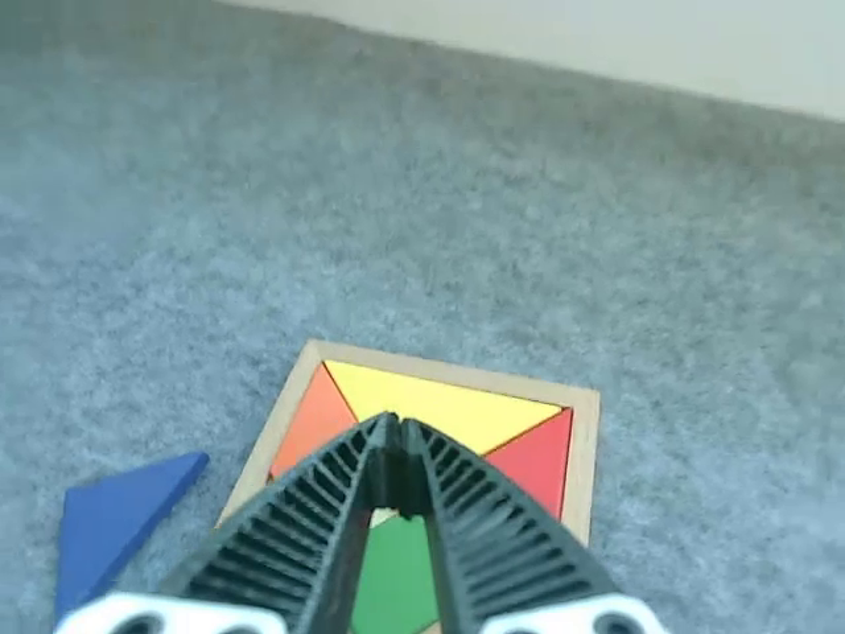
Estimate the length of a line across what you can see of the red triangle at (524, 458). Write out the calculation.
True size ≈ 2.7 cm
Opposite edges: (488, 454), (565, 463)
Size in the image = sqrt((565 - 488)^2 + (463 - 454)^2) = 78 px
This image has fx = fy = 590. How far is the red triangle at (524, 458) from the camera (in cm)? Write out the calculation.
Distance = focal length * true size / size in the image = 590 * 2.7 / 78 = 20.4 cm
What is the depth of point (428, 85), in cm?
40.8
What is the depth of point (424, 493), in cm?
10.7
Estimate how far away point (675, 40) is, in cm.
38.0
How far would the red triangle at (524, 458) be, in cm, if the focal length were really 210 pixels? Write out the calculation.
Distance = focal length * true size / size in the image = 210 * 2.7 / 78 = 7.3 cm
